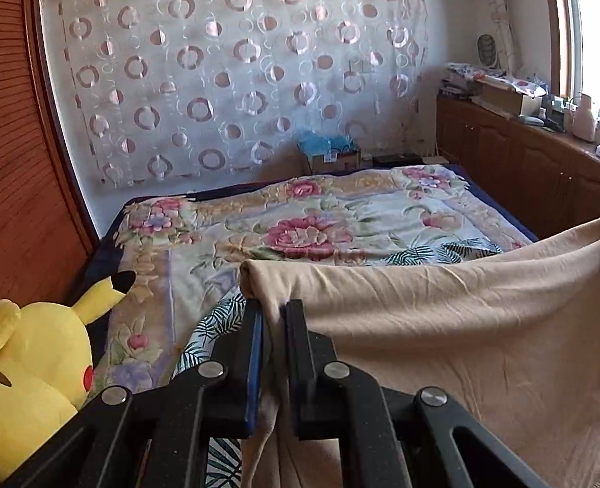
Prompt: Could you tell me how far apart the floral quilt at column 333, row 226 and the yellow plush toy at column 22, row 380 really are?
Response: 91.1 centimetres

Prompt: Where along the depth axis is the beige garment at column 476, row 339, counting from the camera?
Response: 15.3 centimetres

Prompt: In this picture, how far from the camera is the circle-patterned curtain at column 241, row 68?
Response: 155.2 centimetres

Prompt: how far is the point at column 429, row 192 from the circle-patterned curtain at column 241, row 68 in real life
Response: 120.5 centimetres

